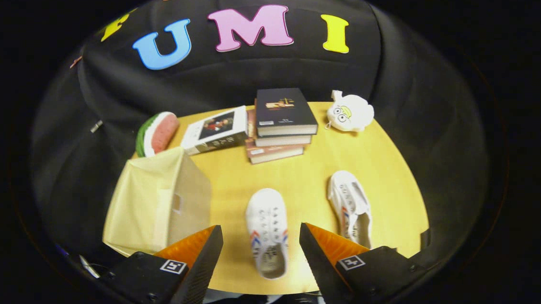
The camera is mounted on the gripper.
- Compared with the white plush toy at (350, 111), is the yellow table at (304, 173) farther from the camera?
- No
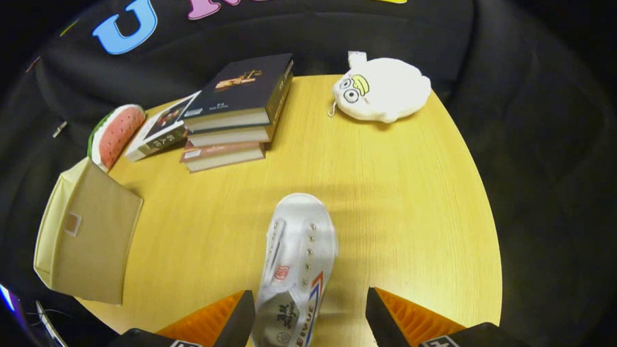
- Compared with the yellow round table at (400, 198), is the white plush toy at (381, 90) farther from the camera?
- Yes
